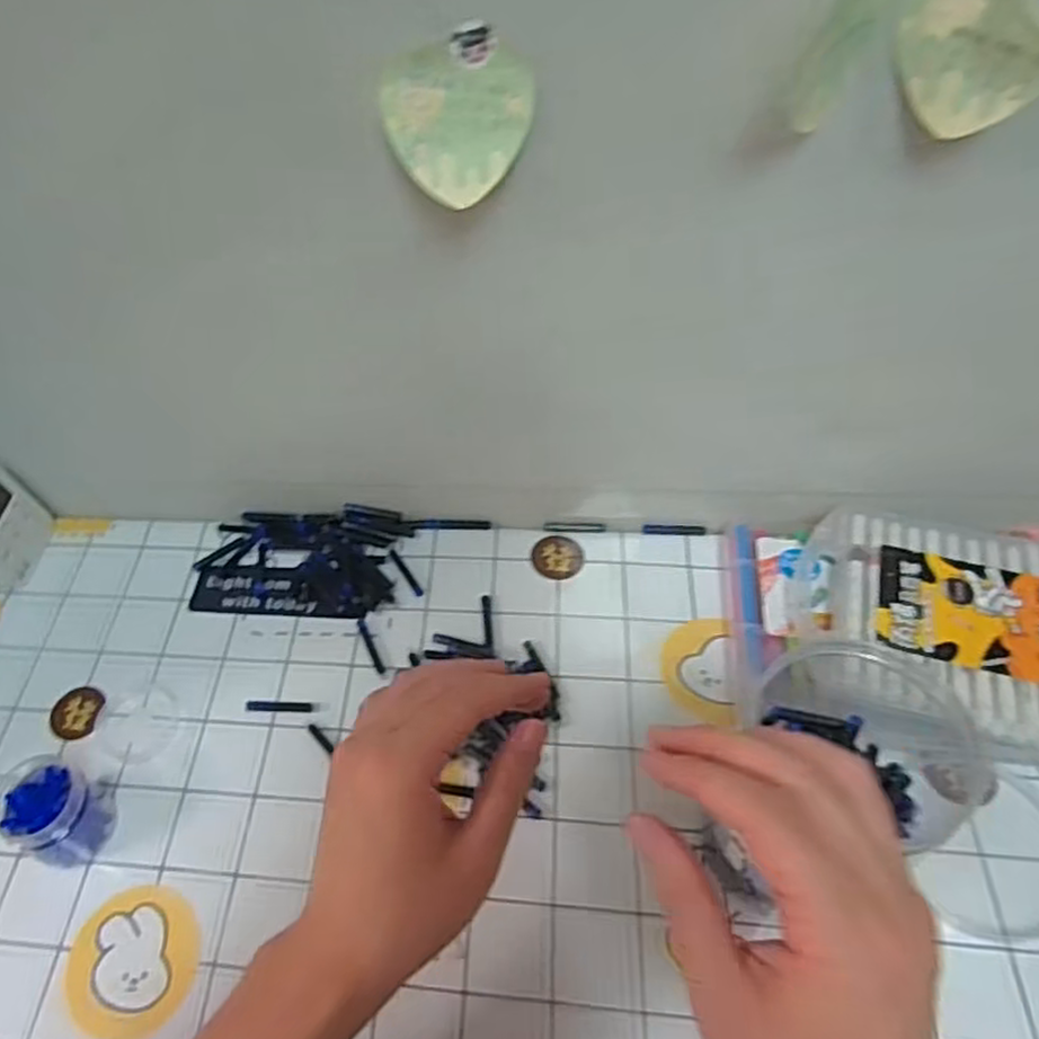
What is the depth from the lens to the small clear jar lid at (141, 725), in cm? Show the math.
Edges: (96, 725), (179, 725)
True size across the line of sight ≈ 5.7 cm
Size in the image = 179 − 96 = 83 px
Focal length ≈ 800 px
Distance from the camera = focal length × true size ÷ size in the image = 800 × 5.7 ÷ 83 = 54.9 cm
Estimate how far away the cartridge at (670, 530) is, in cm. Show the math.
Edges: (641, 529), (706, 531)
True size across the line of sight ≈ 5.0 cm
Size in the image = √((706 − 641)² + (531 − 529)²) = 65 px
Distance from the camera = focal length × true size ÷ size in the image = 800 × 5.0 ÷ 65 = 61.5 cm
